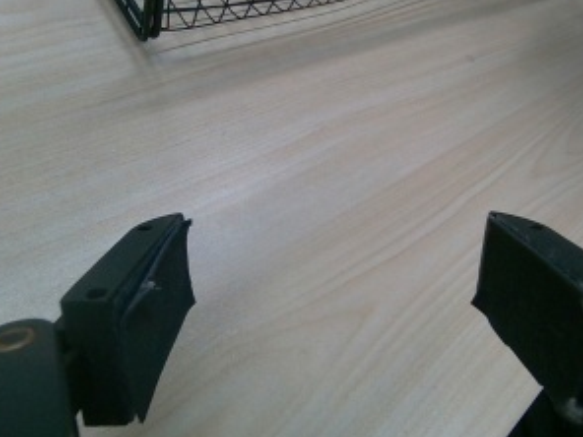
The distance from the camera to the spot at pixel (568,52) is 30.7 centimetres.
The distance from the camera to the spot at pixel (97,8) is 17.6 centimetres.
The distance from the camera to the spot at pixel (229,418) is 13.5 centimetres.
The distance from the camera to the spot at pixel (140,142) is 16.1 centimetres.
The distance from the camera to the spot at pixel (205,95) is 17.9 centimetres.
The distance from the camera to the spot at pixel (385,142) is 20.5 centimetres.
